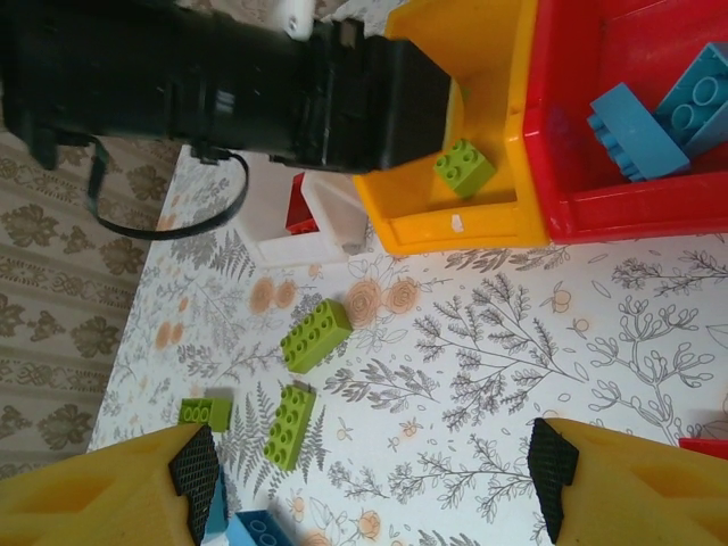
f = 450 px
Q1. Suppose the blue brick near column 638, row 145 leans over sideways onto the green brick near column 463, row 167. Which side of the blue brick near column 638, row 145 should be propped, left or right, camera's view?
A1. left

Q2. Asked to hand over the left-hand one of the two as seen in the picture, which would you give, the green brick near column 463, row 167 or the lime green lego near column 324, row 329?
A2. the lime green lego

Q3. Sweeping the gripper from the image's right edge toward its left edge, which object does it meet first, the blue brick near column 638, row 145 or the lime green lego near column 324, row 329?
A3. the blue brick

